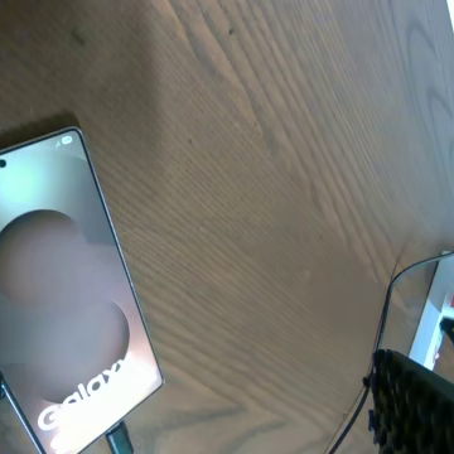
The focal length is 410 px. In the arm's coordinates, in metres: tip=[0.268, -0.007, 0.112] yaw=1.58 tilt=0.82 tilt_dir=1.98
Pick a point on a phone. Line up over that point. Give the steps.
Phone: pixel (8, 213)
Where the gripper would land: (6, 272)
Error right in the picture ≈ 0.002 m
Error up in the picture ≈ 0.026 m
Picture right, in the arm's axes = (cos(yaw), sin(yaw)) = (cos(1.58), sin(1.58)) = (-0.009, 1.000)
Picture up, in the arm's axes = (-sin(yaw), cos(yaw)) = (-1.000, -0.009)
Move = error right · picture right + error up · picture up = 0.002 · (-0.009, 1.000) + 0.026 · (-1.000, -0.009) = (-0.026, 0.002) m
New position = tip + move = (0.268, -0.007) + (-0.026, 0.002) = (0.242, -0.005) m
Length of the move = √((-0.026)² + 0.002²) = 0.026 m
Lined up already (within 0.02 m)? 0.026 ≥ 0.02, so no
